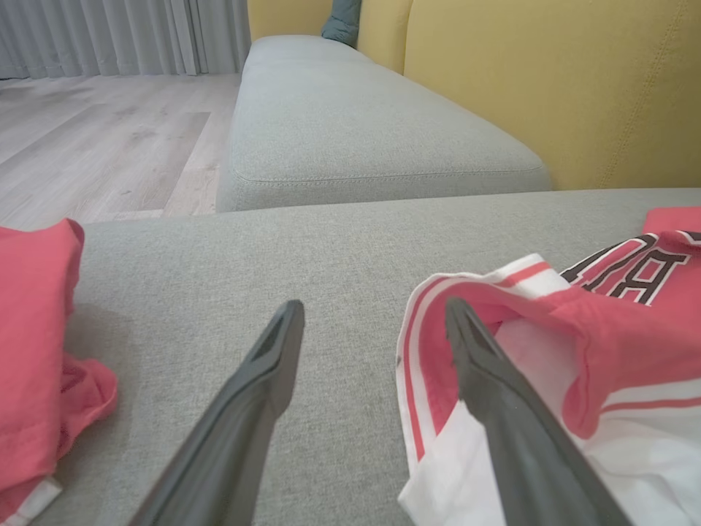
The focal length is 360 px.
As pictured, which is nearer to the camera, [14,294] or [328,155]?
[14,294]

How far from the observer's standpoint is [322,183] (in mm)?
522

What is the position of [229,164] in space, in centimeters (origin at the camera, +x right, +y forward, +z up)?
(-18.7, 57.2, 15.3)

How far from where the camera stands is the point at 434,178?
21.62 inches

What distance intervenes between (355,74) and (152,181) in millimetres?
814

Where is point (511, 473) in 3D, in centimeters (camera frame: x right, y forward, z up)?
(2.9, 6.0, -3.8)

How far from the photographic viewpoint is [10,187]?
1.275 meters

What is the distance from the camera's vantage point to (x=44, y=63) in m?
3.007

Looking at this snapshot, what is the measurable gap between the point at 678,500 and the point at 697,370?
0.051 m

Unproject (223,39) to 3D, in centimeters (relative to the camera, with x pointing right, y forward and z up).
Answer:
(-107.9, 314.6, 191.5)

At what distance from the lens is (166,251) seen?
0.289m

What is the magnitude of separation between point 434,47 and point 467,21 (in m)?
0.220

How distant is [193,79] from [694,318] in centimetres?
348.1

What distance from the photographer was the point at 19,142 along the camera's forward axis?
1.668 metres

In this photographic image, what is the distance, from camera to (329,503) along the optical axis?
136mm

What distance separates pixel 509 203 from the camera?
0.366m

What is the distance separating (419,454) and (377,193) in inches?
16.98

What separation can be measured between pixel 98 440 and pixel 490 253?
26.6 cm

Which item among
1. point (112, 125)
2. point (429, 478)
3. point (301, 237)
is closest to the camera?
point (429, 478)

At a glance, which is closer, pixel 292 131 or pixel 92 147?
pixel 292 131

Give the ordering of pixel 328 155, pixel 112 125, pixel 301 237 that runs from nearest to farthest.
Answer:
1. pixel 301 237
2. pixel 328 155
3. pixel 112 125

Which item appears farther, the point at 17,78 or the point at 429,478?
the point at 17,78

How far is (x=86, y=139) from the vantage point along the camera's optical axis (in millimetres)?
1703
